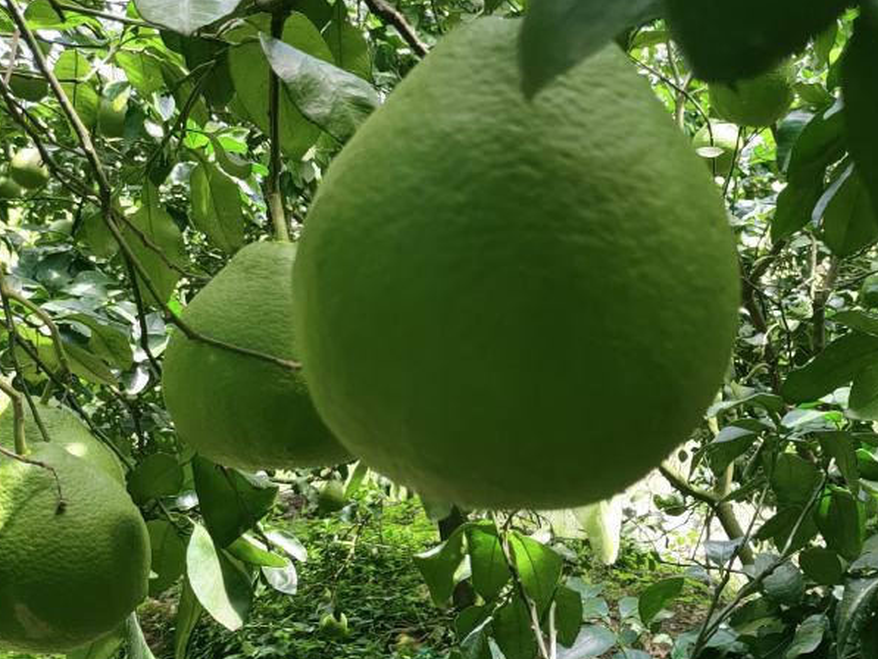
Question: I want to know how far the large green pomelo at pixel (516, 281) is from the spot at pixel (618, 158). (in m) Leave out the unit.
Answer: 0.070

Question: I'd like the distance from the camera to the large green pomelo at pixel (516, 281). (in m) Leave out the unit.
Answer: 0.420

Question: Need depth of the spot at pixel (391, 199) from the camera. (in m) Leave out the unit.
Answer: 0.452

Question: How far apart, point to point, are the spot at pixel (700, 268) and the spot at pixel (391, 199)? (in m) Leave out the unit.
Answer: 0.120

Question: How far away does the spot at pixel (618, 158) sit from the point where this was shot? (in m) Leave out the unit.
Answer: 0.451

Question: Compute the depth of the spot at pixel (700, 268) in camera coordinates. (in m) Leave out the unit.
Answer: 0.460

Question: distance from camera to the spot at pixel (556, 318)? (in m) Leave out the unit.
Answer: 0.422

